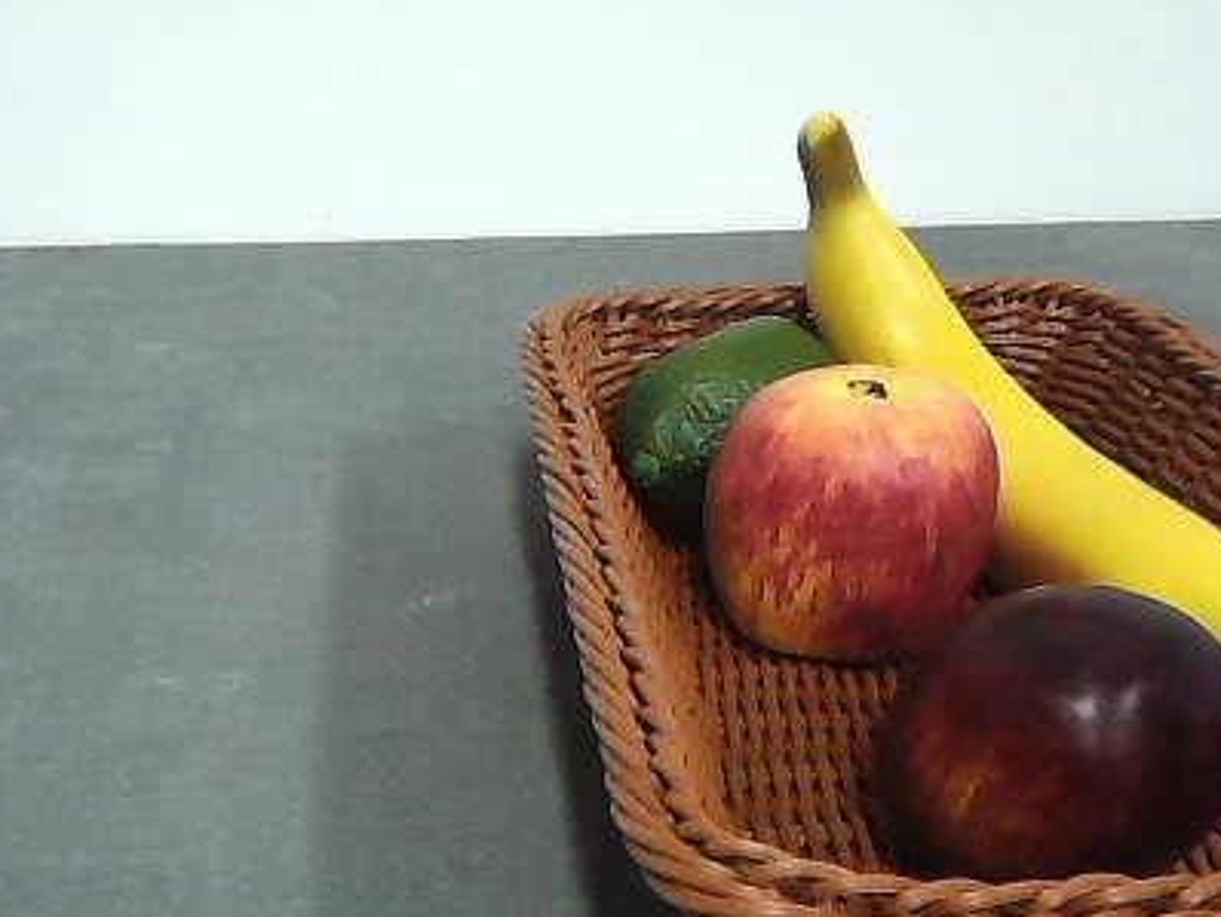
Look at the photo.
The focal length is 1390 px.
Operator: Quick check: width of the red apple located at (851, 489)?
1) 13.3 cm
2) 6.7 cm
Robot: 2)
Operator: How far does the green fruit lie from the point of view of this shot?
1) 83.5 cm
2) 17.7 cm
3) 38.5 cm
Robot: 3)
